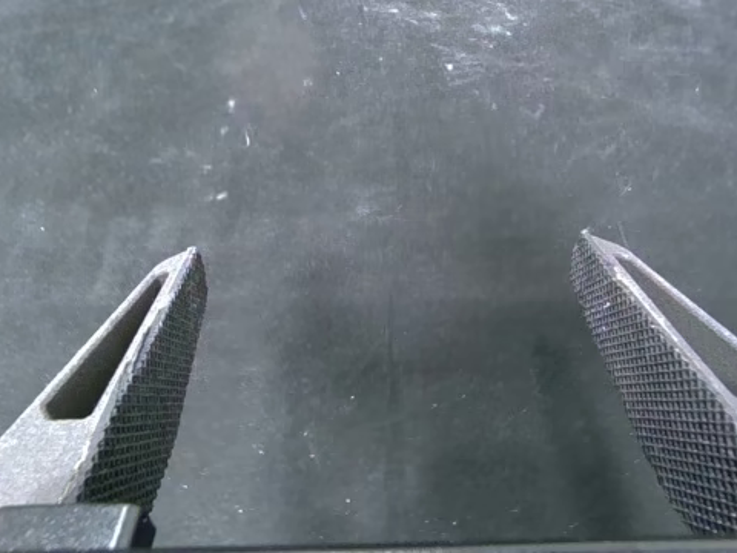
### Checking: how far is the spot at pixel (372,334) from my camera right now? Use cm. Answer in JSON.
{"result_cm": 19.8}

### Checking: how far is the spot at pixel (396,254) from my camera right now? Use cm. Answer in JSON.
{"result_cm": 21.3}

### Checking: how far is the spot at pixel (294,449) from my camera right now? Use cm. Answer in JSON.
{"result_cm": 18.0}

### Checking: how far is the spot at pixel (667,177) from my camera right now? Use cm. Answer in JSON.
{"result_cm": 23.2}

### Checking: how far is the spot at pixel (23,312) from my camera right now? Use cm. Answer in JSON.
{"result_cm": 19.9}

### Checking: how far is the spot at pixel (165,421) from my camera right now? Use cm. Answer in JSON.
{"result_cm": 9.1}

